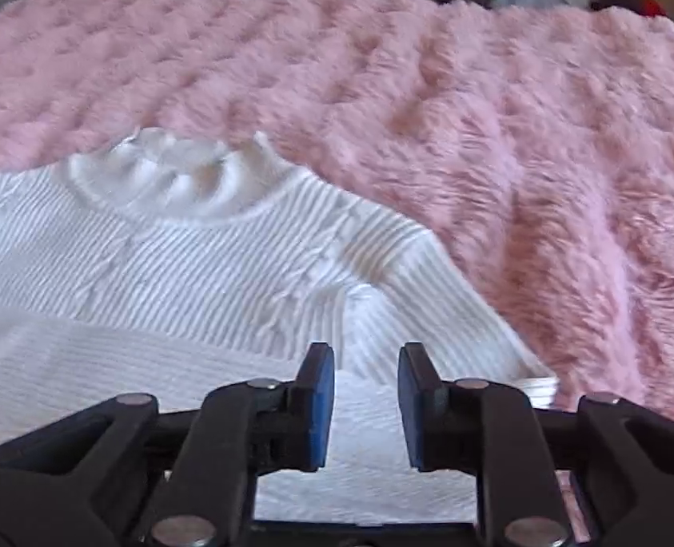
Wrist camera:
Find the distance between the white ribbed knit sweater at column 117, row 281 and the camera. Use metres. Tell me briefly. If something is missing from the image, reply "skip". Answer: Depth: 0.287 metres.
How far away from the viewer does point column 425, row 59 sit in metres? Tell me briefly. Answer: 0.511 metres, roughly.
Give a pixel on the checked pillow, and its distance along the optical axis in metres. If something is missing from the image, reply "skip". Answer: skip
